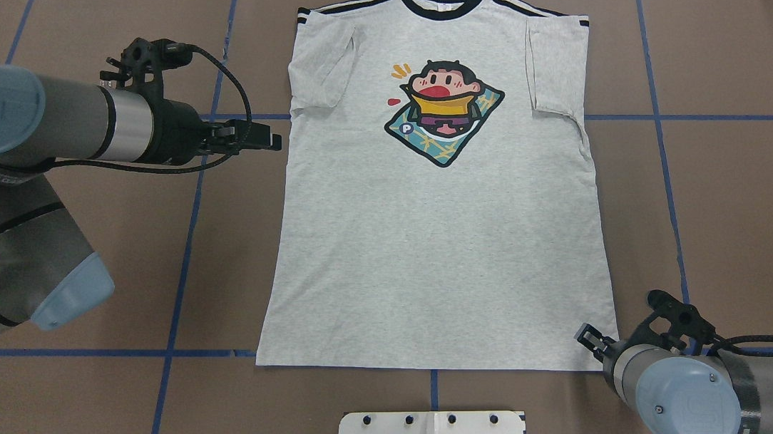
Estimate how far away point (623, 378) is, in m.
0.528
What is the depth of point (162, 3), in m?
0.979
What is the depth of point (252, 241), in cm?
81.6
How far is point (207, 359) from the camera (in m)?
0.753
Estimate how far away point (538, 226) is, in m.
0.829
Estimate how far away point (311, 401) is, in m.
0.732
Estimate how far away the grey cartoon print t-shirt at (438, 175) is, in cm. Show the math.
Opposite edges: (281, 171), (594, 179)
True size ≈ 53.6 cm
Apparent size = √((594 − 281)² + (179 − 171)²) = 313 px
Focal length ≈ 500 px
Distance from the camera = focal length × true size ÷ apparent size = 500 × 53.6 ÷ 313 = 85.6 cm
